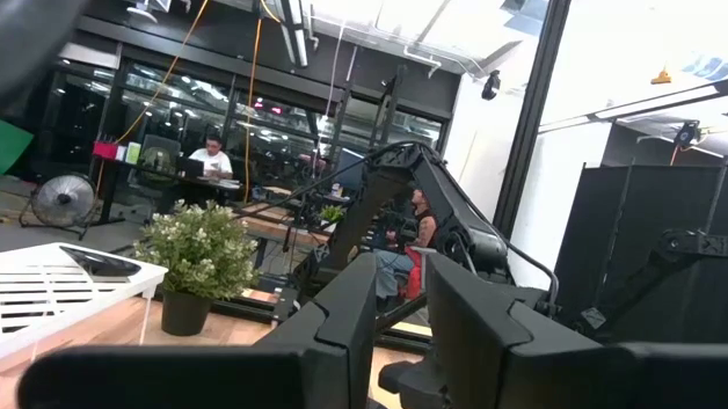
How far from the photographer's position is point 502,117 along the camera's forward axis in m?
4.006

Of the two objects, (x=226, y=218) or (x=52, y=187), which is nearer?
(x=226, y=218)

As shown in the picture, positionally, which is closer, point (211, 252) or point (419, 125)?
point (211, 252)

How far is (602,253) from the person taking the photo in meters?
2.279

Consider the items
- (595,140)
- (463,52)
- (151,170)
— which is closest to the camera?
(595,140)

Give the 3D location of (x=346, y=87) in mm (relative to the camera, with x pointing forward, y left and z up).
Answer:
(4095, 195, 1271)

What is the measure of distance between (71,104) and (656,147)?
5632 millimetres

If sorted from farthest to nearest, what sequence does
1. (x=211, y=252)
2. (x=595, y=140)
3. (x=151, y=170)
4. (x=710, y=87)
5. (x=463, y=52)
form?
(x=463, y=52)
(x=151, y=170)
(x=595, y=140)
(x=710, y=87)
(x=211, y=252)

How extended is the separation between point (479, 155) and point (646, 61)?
1.663m

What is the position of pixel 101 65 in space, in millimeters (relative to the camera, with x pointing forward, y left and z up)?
(3875, 2704, 1432)

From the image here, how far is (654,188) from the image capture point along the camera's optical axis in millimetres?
2031

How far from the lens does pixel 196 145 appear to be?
3.940m

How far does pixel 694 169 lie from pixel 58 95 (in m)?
5.253

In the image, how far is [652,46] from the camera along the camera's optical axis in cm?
264.2

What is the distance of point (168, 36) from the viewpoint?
393.3 cm

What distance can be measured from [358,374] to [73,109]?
490.5cm

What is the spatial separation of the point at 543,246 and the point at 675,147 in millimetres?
1338

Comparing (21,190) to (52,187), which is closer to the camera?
(52,187)

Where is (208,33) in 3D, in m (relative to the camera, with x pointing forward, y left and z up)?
(3.965, 1.642, 1.807)

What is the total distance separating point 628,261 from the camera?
2.079m

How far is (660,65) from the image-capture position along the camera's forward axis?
2615 millimetres

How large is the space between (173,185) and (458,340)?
13.663 ft

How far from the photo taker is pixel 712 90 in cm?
236.8
